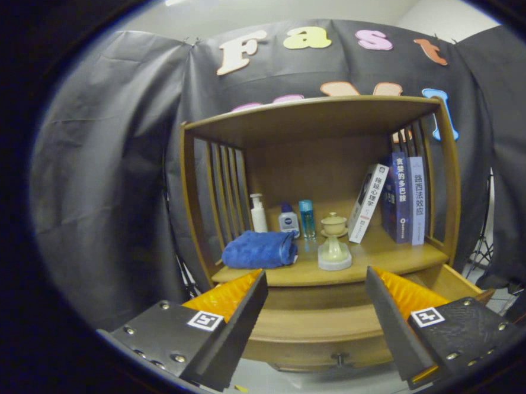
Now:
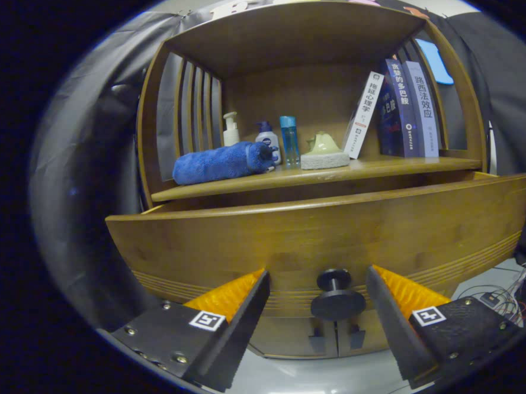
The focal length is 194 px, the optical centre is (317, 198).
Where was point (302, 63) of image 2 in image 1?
[317, 138]
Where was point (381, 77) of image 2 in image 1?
[386, 169]
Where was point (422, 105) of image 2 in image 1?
[416, 204]
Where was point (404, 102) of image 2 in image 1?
[402, 199]
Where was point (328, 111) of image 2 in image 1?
[339, 186]
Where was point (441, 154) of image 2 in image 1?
[426, 241]
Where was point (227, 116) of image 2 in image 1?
[253, 196]
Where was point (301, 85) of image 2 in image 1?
[316, 161]
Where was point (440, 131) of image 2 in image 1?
[428, 223]
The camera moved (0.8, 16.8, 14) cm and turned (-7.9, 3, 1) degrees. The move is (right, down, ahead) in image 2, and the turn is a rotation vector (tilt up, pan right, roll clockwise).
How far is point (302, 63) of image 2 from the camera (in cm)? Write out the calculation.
Match in image 1: (317, 138)
Lens distortion: too large to triangulate
Estimated depth ≈ 47.7 cm
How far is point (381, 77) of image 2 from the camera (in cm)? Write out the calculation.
Match in image 1: (386, 169)
Lens distortion: too large to triangulate
Estimated depth ≈ 35.3 cm
